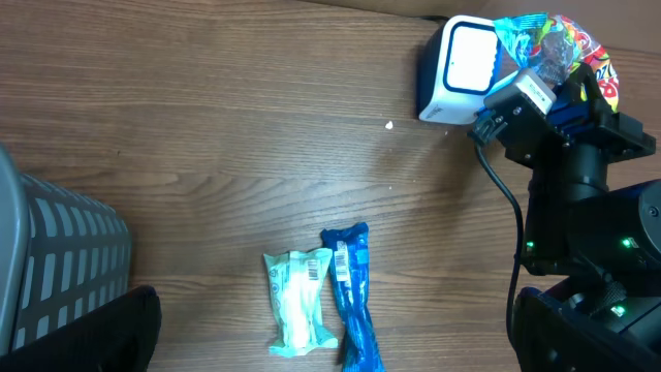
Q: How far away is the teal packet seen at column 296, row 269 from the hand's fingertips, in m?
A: I'd put it at 0.316 m.
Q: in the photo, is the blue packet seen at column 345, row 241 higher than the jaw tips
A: Yes.
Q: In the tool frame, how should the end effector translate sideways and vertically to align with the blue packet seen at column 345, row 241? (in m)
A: Move 0.016 m right and 0.178 m down.
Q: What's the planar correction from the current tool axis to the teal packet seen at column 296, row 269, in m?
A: Move 0.043 m left and 0.193 m down.
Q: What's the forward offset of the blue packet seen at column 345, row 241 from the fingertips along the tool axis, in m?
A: That'd be 0.283 m.
